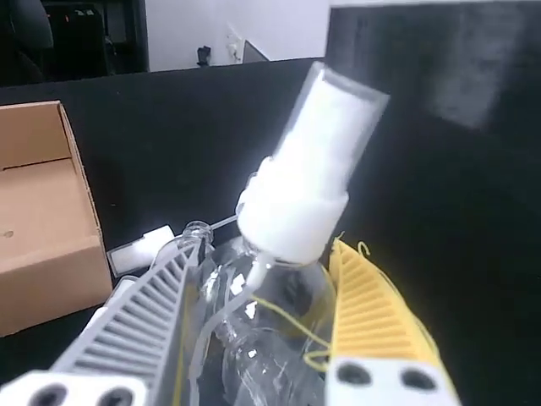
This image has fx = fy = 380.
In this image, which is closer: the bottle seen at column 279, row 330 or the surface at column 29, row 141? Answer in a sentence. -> Pretty sure it's the bottle seen at column 279, row 330.
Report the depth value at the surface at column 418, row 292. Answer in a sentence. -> Its depth is about 29.3 cm.
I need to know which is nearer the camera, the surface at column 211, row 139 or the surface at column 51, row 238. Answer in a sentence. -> The surface at column 51, row 238 is nearer the lens.
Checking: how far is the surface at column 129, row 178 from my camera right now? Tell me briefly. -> 35.8 cm from the camera.
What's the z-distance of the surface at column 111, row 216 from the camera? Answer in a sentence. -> That's 31.7 cm.
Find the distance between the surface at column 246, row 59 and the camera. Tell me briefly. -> About 140.0 cm from the camera.
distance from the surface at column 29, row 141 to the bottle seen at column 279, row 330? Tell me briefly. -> Estimated: 33.8 cm.
